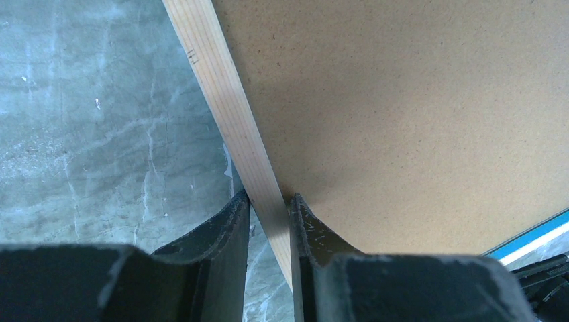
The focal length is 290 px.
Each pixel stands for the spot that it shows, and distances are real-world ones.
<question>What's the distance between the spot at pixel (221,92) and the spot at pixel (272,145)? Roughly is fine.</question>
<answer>4 cm.</answer>
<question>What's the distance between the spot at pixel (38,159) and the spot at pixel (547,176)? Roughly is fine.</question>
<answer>33 cm.</answer>
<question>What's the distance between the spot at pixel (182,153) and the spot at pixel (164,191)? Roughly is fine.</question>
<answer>2 cm.</answer>
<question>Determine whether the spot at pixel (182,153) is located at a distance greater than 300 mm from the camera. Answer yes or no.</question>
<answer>No.</answer>
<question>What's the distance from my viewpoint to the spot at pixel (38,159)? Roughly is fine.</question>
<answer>11 cm.</answer>
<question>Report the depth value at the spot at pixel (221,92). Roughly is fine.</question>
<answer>11 cm.</answer>
